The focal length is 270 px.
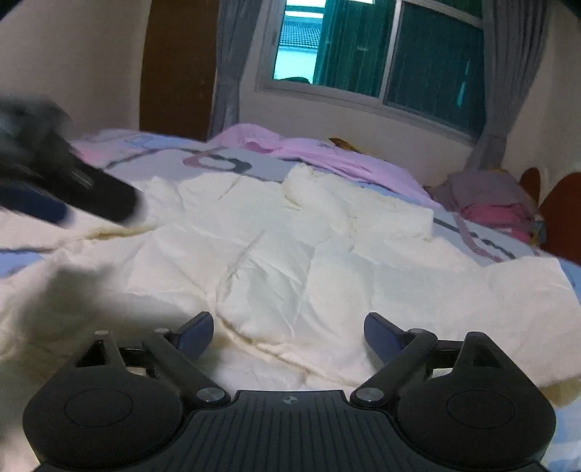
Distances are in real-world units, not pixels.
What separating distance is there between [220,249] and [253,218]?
6.9cm

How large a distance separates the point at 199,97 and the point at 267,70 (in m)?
0.556

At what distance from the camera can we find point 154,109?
74.65 inches

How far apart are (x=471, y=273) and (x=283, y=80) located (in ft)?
5.958

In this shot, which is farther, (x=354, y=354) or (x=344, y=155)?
(x=344, y=155)

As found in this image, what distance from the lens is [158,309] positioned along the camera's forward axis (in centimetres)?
16.8

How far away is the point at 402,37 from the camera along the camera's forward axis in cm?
123.4

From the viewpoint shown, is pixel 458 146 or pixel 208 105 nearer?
pixel 458 146

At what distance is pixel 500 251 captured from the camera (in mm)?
381

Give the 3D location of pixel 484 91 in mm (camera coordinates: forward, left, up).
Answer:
(1201, -1327, 1046)

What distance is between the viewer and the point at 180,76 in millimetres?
1689

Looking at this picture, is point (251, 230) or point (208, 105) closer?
point (251, 230)

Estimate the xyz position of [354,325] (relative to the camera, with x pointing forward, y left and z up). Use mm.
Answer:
(189, -51, -57)

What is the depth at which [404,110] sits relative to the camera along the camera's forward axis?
148.6cm

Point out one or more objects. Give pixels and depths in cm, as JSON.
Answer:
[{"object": "pink cloth", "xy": [327, 156], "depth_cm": 70.1}]

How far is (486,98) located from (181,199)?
1892 millimetres

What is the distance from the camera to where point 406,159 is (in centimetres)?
160.3

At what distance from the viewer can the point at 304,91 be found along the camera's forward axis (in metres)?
1.609
